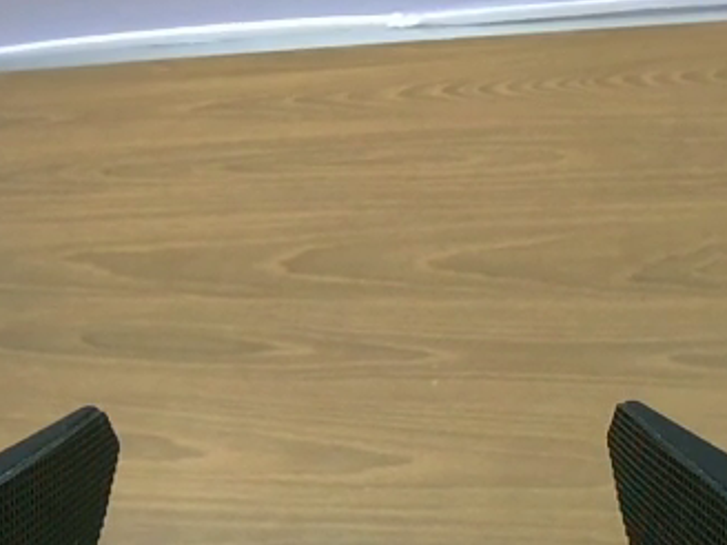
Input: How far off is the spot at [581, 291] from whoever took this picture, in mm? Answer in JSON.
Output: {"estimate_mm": 548}
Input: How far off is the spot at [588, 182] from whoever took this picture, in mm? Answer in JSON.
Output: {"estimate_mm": 599}
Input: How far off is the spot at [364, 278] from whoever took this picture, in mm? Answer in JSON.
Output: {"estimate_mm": 601}
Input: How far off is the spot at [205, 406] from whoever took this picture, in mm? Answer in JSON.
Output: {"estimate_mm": 572}
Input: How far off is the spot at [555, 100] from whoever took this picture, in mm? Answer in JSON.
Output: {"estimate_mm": 655}
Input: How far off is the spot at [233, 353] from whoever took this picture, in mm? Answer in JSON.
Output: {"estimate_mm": 592}
